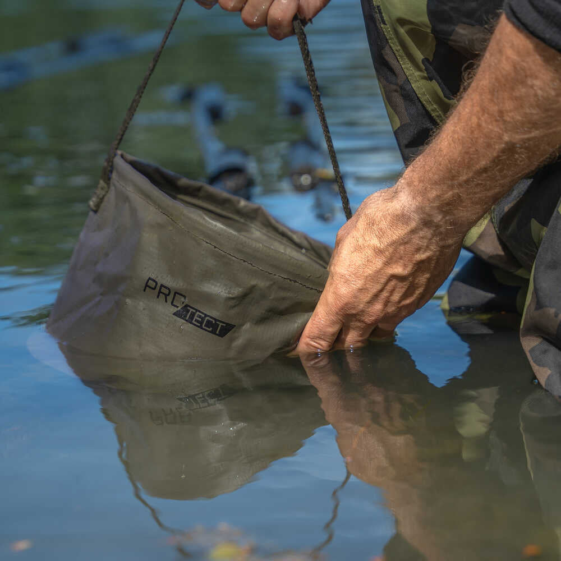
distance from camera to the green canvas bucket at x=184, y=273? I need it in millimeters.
approx. 865 millimeters
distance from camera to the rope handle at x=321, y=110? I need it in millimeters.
approx. 906 millimeters
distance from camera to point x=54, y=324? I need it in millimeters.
approx. 937 millimeters
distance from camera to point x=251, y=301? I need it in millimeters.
approx. 870 millimeters
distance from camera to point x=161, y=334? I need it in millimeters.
approx. 869 millimeters
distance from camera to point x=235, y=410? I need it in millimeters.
approx. 821 millimeters
